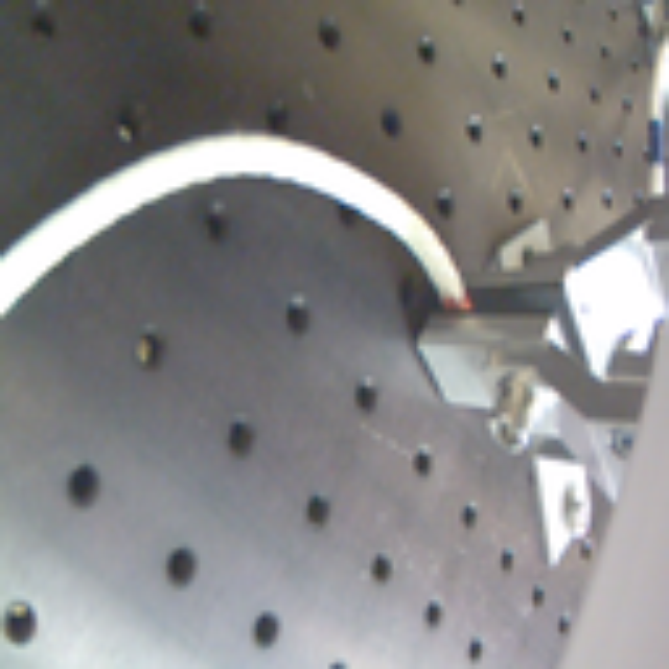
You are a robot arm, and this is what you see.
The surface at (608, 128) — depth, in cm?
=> ~21.6 centimeters
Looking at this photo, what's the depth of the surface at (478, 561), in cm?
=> ~15.9 centimeters
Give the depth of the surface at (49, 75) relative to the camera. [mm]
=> ~94 millimeters
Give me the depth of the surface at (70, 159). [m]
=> ~0.097 meters
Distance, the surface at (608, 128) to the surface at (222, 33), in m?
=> ~0.180 meters
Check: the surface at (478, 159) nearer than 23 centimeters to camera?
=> yes
